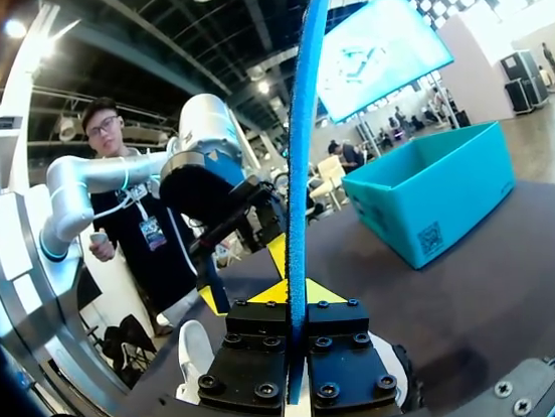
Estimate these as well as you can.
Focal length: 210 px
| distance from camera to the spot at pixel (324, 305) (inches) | 3.1 |
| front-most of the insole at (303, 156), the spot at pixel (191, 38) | insole at (303, 156) |
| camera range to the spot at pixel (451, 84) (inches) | 134.1 |
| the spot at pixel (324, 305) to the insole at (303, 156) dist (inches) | 2.3 |
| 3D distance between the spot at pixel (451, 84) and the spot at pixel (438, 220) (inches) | 246.4 |
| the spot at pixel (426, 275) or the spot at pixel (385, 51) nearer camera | spot at pixel (426, 275) |
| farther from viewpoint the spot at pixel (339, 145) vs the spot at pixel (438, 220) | spot at pixel (339, 145) |
